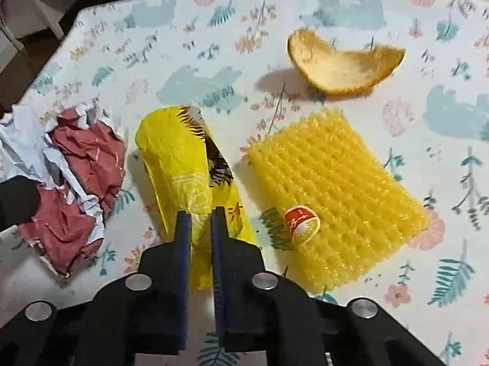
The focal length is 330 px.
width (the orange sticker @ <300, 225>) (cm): 1.4
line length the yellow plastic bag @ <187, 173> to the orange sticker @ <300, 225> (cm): 5.3
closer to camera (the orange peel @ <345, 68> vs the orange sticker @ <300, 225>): orange sticker
